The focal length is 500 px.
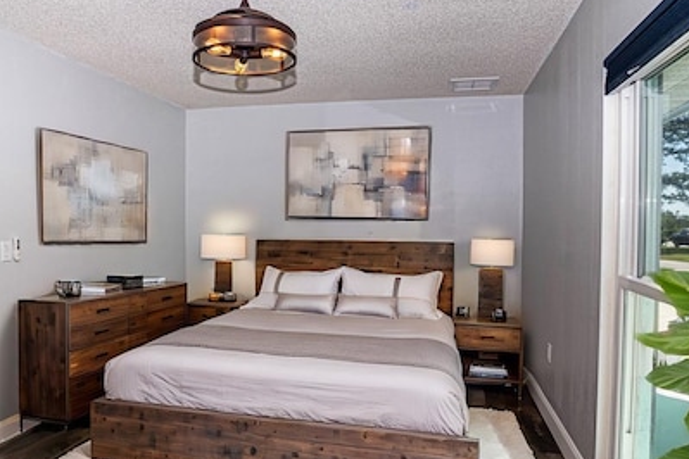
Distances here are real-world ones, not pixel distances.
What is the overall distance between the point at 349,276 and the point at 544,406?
5.71ft

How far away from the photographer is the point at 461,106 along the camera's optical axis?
466 cm

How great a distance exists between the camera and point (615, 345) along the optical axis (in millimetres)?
2347

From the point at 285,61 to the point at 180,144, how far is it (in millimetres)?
2749

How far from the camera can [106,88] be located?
157 inches

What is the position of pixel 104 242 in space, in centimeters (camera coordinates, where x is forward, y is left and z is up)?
(392, 193, -11)

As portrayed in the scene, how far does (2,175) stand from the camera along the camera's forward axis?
3.02 metres

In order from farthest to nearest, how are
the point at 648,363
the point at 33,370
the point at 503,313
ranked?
the point at 503,313 → the point at 33,370 → the point at 648,363

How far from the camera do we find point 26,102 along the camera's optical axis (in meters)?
3.22

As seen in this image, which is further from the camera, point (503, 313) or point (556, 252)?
point (503, 313)

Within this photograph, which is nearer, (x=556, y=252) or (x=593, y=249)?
(x=593, y=249)

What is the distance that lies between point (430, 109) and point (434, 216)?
0.99 meters

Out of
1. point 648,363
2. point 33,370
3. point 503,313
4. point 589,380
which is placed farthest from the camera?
point 503,313

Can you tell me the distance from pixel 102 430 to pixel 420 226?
3110 millimetres

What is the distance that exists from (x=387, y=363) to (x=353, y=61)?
87.6 inches

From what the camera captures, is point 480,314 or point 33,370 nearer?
point 33,370

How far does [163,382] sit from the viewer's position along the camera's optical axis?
2.58 metres

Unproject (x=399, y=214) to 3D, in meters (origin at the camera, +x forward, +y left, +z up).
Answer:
(4.72, -0.51, 0.13)

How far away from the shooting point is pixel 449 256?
15.0ft

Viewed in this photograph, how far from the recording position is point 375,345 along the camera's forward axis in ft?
9.35

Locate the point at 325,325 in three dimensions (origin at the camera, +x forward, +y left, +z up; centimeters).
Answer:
(342, 14, -66)

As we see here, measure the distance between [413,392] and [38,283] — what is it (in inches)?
103

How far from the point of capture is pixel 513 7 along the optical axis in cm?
283
